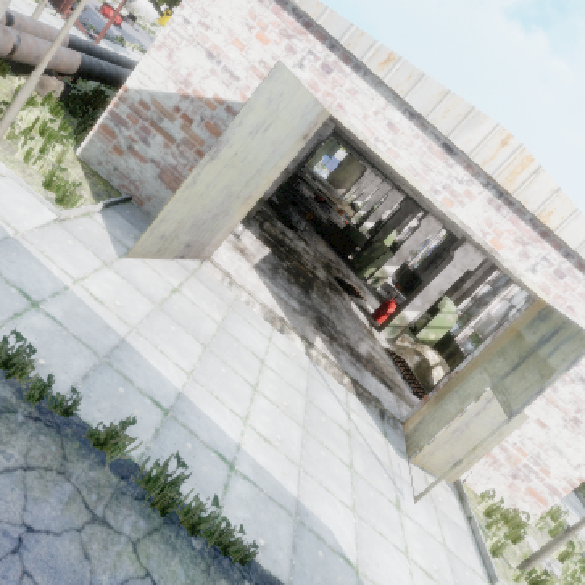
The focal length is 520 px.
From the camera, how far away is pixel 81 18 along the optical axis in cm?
2515

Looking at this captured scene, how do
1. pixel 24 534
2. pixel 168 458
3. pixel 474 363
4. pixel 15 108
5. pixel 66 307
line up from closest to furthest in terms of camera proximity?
pixel 24 534 → pixel 168 458 → pixel 66 307 → pixel 15 108 → pixel 474 363

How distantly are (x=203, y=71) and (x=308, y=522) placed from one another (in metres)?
8.01

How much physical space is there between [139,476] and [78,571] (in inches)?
42.5

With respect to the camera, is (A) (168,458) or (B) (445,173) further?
(B) (445,173)

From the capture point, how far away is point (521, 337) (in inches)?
392

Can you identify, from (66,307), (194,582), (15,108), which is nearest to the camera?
(194,582)

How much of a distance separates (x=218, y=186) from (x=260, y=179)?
1.28 metres

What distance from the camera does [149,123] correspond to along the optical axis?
32.9 ft

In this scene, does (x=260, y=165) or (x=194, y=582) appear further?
(x=260, y=165)

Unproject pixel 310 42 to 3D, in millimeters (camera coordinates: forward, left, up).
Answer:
(9414, -313, 4730)

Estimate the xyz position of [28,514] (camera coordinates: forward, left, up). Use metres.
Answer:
(3.99, 2.05, -1.69)

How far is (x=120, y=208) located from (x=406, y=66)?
6.00 metres

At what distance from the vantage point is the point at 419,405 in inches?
456

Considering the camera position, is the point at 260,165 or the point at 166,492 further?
the point at 260,165

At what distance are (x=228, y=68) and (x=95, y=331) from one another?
5.97 metres

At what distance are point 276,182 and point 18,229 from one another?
384 inches

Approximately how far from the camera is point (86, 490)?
4.53 m

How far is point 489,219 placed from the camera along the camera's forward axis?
10160 mm

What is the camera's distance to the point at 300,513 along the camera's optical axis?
6.59m

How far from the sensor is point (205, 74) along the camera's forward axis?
969cm

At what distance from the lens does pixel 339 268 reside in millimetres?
20767

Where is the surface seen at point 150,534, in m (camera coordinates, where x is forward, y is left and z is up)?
(4.70, 1.28, -2.13)
